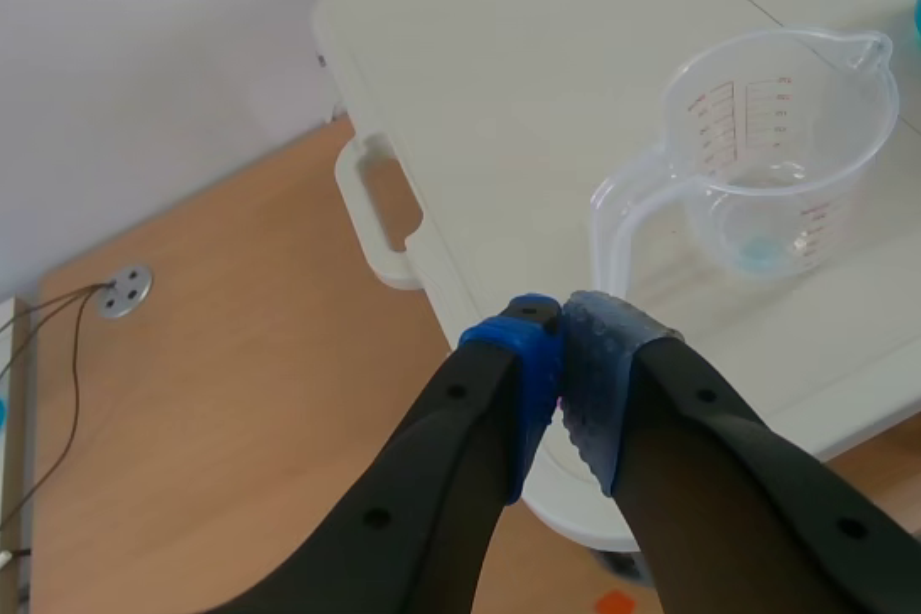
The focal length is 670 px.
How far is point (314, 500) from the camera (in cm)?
57.1
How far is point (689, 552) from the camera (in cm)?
8.4
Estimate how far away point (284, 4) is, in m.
0.72
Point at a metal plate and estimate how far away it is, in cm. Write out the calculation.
Position in the image: (118, 299)
Edge pixels: (100, 315), (147, 268)
Apparent size = sqrt((147 - 100)^2 + (315 - 268)^2) = 66 px
Actual size ≈ 7.4 cm
Depth = focal length * actual size / apparent size = 670 * 7.4 / 66 = 75.1 cm
